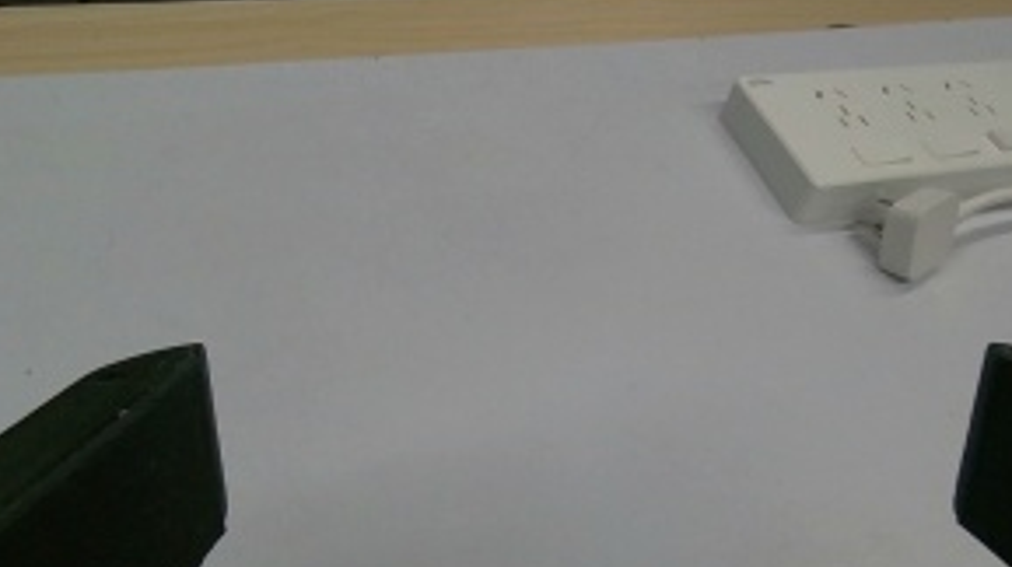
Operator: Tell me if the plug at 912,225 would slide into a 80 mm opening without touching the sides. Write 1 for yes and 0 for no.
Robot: 1
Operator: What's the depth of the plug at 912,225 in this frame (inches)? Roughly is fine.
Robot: 13 in or so.
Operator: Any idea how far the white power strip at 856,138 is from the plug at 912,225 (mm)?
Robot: Close to 66 mm.
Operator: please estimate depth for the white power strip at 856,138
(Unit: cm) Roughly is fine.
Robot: The white power strip at 856,138 sits about 38 cm away.
